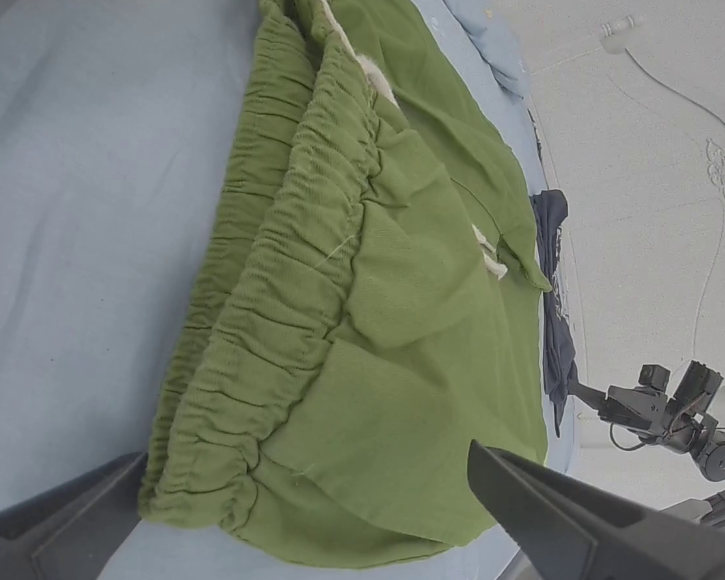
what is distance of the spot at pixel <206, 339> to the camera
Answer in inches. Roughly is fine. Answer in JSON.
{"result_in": 3}
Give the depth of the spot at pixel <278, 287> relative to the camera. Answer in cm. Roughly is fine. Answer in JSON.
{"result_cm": 8}
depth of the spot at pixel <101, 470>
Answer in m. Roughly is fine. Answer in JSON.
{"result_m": 0.06}
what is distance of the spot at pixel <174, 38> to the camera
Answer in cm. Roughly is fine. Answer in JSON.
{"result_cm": 10}
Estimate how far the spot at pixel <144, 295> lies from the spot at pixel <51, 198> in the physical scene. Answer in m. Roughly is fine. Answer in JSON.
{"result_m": 0.04}
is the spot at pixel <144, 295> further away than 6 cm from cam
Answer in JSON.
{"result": true}
